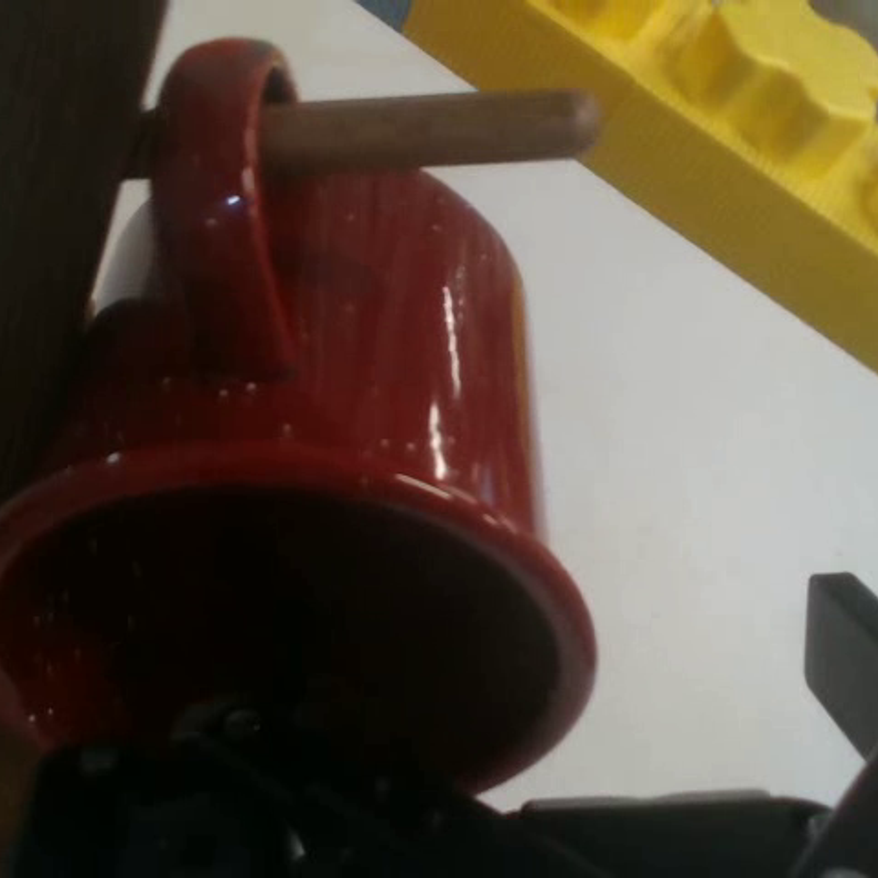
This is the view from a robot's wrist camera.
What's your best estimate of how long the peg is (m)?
Somewhere around 0.045 m.
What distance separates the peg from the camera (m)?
0.148 m, roughly.
